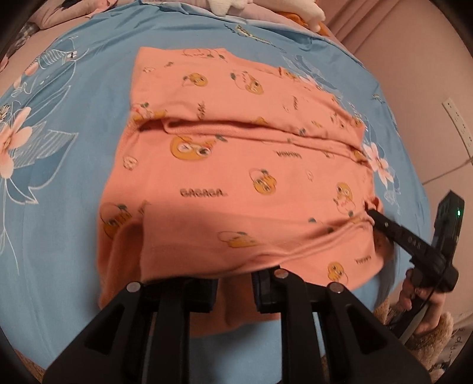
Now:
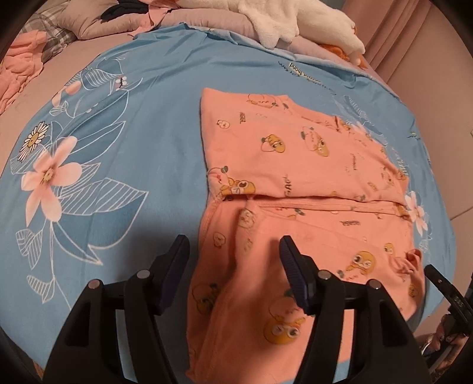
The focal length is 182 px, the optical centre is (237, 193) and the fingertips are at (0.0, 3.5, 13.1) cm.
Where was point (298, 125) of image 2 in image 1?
[229, 68]
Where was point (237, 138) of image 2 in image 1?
[160, 79]
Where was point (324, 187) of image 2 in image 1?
[248, 114]
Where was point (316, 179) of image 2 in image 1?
[239, 107]
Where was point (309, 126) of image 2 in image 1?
[242, 70]
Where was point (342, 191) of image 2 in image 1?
[273, 120]
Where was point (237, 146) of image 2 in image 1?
[159, 85]
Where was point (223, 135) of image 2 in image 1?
[147, 78]
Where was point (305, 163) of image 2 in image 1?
[229, 95]
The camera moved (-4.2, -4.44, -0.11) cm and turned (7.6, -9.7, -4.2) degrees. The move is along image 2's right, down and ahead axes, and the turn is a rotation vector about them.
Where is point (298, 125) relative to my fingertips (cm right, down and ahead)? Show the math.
Match in image 1: (229, 68)
Lens distortion: too large to triangulate
Estimated depth ~ 21.0 cm
Right of the camera ~ 7.7 cm
Down from the camera ~ -8.6 cm
From the fingertips = (right, down, depth) - fingertips = (7.7, -8.6, 21.0) - (0.0, 3.5, 13.1) = (7.7, -12.1, 7.9) cm
Is that point where the fingertips would close? no
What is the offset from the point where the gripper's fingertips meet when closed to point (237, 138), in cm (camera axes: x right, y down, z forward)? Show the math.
Match in image 1: (160, 79)
Lens distortion: too large to triangulate
Estimated depth ~ 16.4 cm
Right of the camera = (x - centre x) * depth / focal length = (237 - 237) * 16.4 / 182 = 0.0 cm
Down from the camera = (y - centre y) * depth / focal length = (138 - 193) * 16.4 / 182 = -5.0 cm
From the fingertips = (right, down, depth) - fingertips = (0.0, -5.0, 16.4) - (0.0, 3.5, 13.1) = (0.0, -8.5, 3.3) cm
Is that point where the fingertips would close? no
